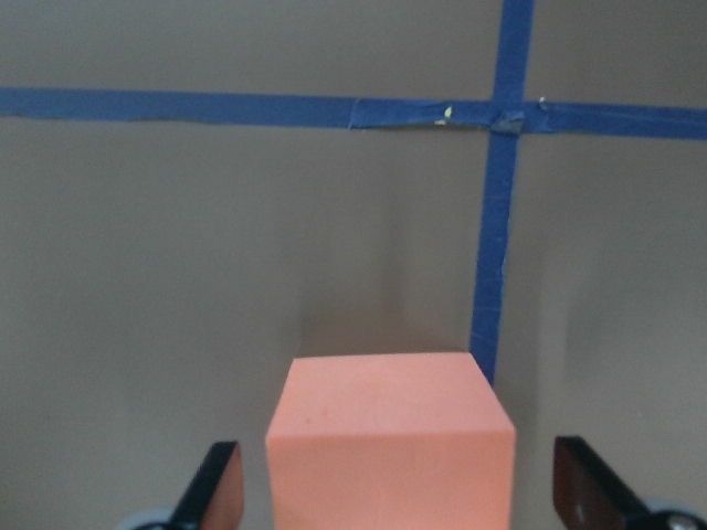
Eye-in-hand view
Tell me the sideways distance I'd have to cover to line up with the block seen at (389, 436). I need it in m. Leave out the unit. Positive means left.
+0.004
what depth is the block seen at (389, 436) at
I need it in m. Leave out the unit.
0.120
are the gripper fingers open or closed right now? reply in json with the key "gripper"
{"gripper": "open"}
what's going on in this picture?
a salmon-colored block sits between two dark gripper fingers on a grey surface marked with crossing strips of blue tape.
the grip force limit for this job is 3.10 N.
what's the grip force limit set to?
the grip force limit is 3.10 N.
